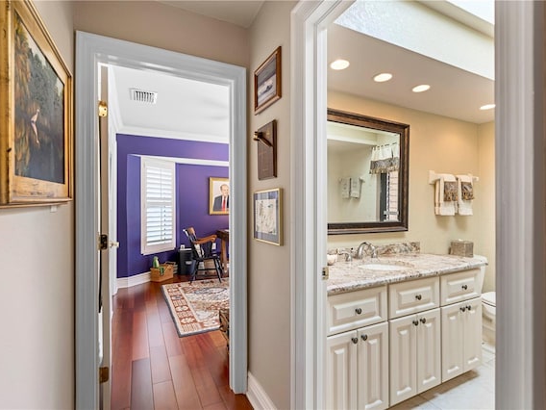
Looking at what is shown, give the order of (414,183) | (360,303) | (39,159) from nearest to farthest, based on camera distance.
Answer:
(39,159) → (360,303) → (414,183)

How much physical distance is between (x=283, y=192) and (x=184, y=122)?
3493 millimetres

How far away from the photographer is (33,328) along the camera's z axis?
91cm

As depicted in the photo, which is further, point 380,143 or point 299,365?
point 380,143

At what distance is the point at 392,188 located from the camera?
8.18 ft

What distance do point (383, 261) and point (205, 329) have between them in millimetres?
1891

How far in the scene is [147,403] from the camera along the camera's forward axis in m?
1.83

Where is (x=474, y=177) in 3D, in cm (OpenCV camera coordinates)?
(208, -28, 292)

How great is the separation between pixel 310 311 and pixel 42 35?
1469 millimetres

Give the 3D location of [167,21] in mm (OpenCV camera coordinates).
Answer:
(-630, -1096, 1687)

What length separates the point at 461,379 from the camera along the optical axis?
2098mm

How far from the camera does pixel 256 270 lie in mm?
1803

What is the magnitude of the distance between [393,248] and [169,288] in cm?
331

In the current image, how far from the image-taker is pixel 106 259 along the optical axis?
1641 mm

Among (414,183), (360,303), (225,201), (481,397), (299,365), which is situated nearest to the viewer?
(299,365)

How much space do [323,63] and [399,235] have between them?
5.76 feet

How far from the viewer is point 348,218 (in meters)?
2.33

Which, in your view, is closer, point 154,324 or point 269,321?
point 269,321

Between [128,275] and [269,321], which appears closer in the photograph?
[269,321]

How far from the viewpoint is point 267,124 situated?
163 cm

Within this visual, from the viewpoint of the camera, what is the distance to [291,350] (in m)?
1.39

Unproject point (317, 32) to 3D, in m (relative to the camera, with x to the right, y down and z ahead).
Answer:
(0.21, -0.81, 1.32)

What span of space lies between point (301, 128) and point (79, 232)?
4.13 feet
